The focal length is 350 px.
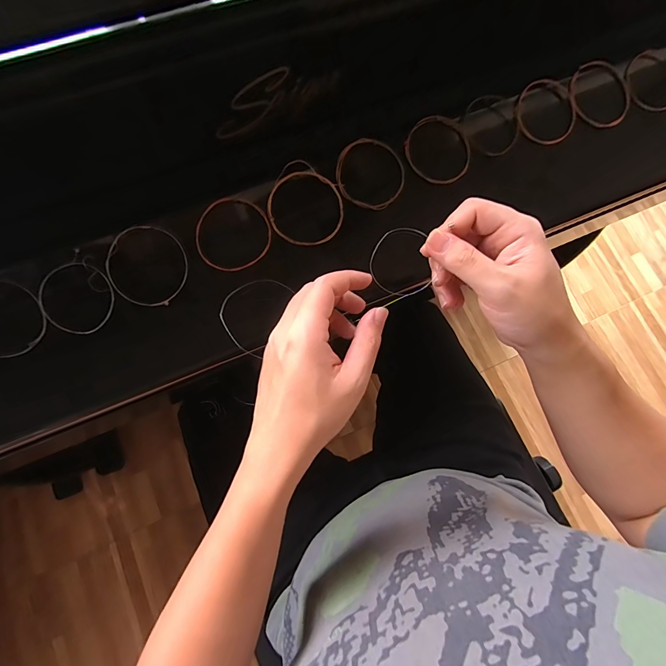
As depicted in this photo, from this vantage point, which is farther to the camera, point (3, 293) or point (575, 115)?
point (575, 115)

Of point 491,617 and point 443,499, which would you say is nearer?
point 491,617

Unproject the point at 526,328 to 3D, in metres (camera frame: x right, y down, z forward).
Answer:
(0.127, -0.003, 0.229)

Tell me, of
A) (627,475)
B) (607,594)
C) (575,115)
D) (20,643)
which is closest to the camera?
(607,594)

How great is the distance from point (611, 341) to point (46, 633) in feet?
6.303

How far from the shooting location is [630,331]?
46.04 inches

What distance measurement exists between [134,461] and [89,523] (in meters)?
0.222

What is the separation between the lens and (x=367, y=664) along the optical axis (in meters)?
0.197

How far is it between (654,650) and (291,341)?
9.02 inches

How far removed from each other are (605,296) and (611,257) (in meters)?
0.148

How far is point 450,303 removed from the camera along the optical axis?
0.260 meters

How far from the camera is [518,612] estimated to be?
0.195 meters

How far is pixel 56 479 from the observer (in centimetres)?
99.3

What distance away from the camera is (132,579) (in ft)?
3.302

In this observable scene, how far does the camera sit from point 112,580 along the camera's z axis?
102.2 cm

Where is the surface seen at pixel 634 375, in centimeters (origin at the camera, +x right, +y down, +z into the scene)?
(98.2, 13.9, 113.4)

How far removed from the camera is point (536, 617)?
0.189 m

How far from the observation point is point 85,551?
1021 millimetres

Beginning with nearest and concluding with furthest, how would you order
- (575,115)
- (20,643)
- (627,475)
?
(627,475) → (575,115) → (20,643)

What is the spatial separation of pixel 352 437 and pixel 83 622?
36.81 inches

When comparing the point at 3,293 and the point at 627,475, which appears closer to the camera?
the point at 627,475

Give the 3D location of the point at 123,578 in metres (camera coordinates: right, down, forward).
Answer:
(-0.605, 0.709, 1.007)

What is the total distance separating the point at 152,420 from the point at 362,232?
2.996 feet
